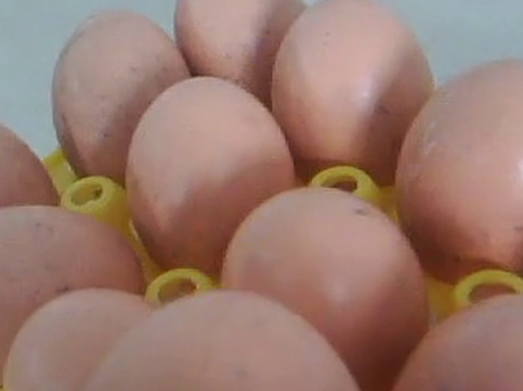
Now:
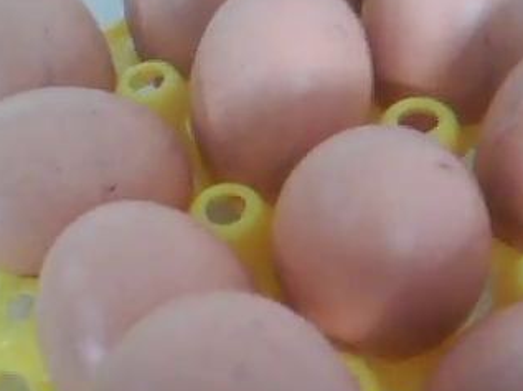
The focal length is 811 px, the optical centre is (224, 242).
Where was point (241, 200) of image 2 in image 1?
[190, 281]
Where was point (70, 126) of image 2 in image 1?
[17, 239]
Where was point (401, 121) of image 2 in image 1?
[322, 184]
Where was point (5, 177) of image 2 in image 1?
out of view
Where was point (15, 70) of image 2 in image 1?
out of view
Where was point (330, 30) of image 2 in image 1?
[243, 119]
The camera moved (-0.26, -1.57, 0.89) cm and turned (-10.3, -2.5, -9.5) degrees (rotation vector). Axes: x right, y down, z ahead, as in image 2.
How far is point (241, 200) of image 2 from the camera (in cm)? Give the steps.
In image 1: (190, 281)
Lens distortion: small
Corrected for the turn = (190, 281) rotated by (10.3, 2.5, 9.5) degrees = (231, 132)
Disparity in y = 132 - 200 = -68 px
Pixels from centre = 132 - 242 = -110 px
Depth = (focal length * move down - pixels from centre * move ahead) / disparity = (811 * (-1.57) - (-110) * 0.89) / (-68) = (-1273.27 - (-97.9)) / (-68) = -1175.37 / (-68) = 17.3 cm
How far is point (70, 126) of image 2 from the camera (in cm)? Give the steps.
In image 1: (17, 239)
Lens distortion: small
Corrected for the turn = (17, 239) rotated by (10.3, 2.5, 9.5) degrees = (66, 61)
Disparity in y = 61 - 126 = -65 px
Pixels from centre = 61 - 242 = -181 px
Depth = (focal length * move down - pixels from centre * move ahead) / disparity = (811 * (-1.57) - (-181) * 0.89) / (-65) = (-1273.27 - (-161.09)) / (-65) = -1112.18 / (-65) = 17.1 cm
